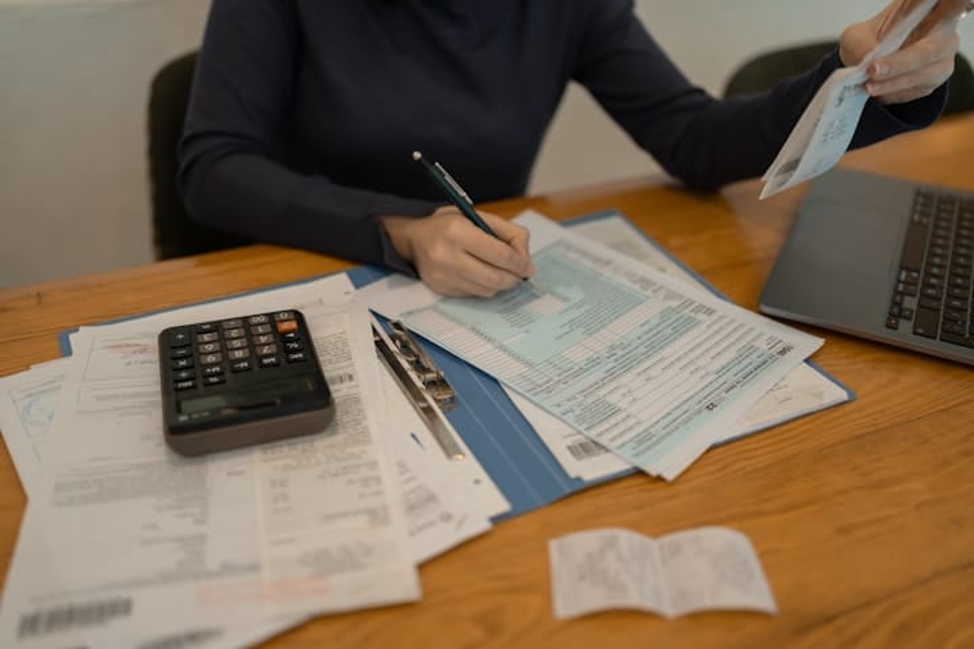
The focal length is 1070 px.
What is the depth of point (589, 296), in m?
0.73
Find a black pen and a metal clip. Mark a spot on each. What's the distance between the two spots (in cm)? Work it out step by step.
Black pen: at (457, 198), depth: about 71.0 cm
Metal clip: at (422, 367), depth: about 65.8 cm
Difference across the image: about 11.2 cm
Depth difference = 71.0 - 65.8 = 5.2 cm
Straight-line distance = sqrt(difference across the image^2 + depth difference^2) = sqrt(11.2^2 + 5.2^2) = 12.3 cm
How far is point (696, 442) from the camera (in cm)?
61.4
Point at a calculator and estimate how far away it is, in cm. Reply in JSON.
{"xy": [241, 383], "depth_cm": 59.9}
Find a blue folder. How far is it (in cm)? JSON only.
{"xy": [499, 422], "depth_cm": 62.3}
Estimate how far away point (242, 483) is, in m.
0.57
